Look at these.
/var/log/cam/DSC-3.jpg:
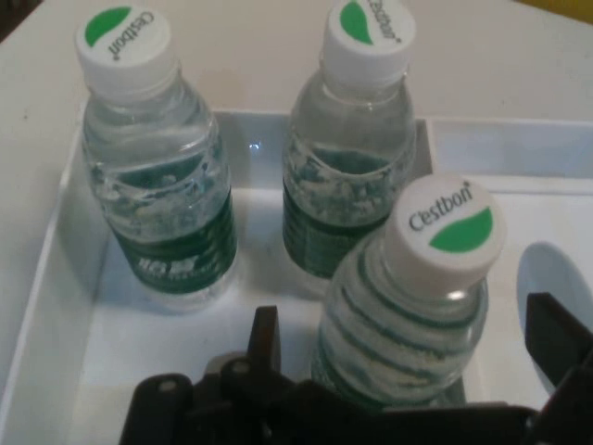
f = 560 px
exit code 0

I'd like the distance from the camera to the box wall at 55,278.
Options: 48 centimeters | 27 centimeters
27 centimeters
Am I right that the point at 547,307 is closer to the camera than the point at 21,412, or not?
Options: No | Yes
Yes
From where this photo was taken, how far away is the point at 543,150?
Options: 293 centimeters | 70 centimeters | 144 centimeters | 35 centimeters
35 centimeters
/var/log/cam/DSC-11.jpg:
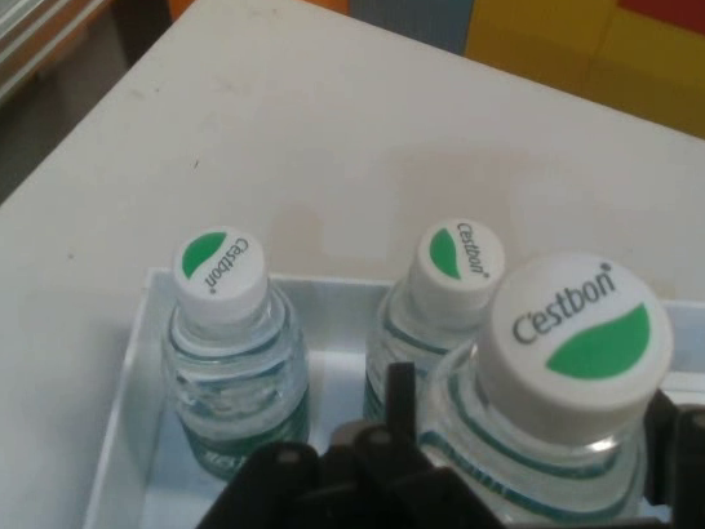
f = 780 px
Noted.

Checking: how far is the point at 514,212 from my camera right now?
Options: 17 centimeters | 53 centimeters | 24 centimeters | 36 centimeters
53 centimeters
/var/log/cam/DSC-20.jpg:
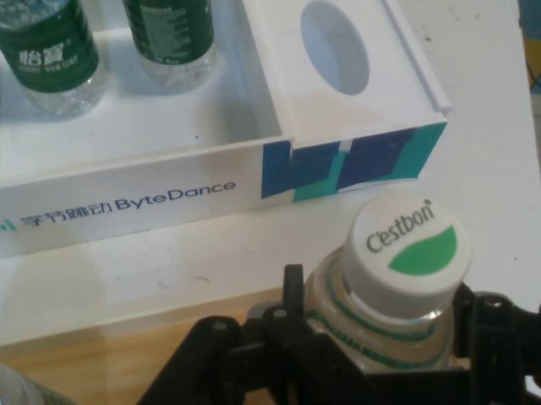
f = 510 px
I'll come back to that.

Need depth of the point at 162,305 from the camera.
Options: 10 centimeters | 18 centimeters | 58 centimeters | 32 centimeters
32 centimeters
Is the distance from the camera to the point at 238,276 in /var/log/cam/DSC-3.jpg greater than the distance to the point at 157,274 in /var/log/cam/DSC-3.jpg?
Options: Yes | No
Yes
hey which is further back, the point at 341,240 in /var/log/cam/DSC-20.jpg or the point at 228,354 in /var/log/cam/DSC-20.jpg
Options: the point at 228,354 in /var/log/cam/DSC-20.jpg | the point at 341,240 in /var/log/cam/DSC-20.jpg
the point at 341,240 in /var/log/cam/DSC-20.jpg
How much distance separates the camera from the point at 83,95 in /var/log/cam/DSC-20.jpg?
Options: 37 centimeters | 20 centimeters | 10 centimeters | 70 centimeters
37 centimeters
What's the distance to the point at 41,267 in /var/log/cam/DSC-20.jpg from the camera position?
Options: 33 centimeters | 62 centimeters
33 centimeters
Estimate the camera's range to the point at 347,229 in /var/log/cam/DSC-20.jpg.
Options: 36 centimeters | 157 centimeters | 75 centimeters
36 centimeters
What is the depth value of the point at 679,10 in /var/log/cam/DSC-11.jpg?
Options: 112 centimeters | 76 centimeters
76 centimeters
